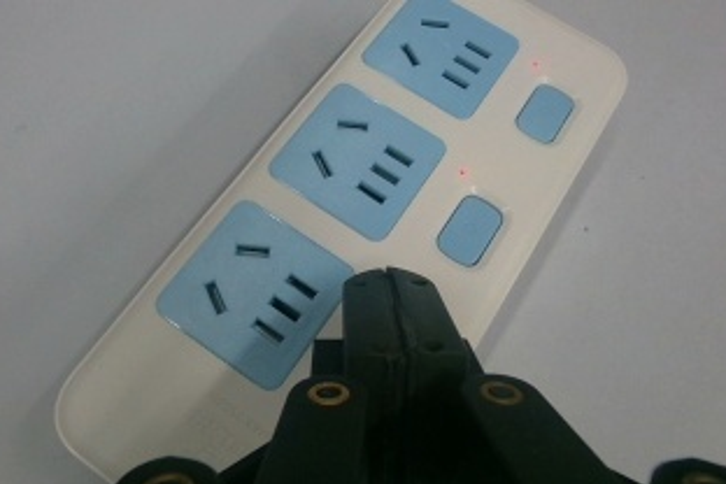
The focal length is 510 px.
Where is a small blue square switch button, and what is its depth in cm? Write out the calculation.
Position in the image: (473, 226)
Endpoints: (452, 218), (488, 243)
Apparent size = sqrt((488 - 452)^2 + (243 - 218)^2) = 44 px
Physical size ≈ 1.1 cm
Depth = focal length * physical size / apparent size = 510 * 1.1 / 44 = 12.8 cm
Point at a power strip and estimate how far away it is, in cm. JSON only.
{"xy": [410, 173], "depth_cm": 12.8}
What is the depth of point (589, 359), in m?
0.147
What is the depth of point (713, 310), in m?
0.154
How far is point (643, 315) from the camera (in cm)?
15.2
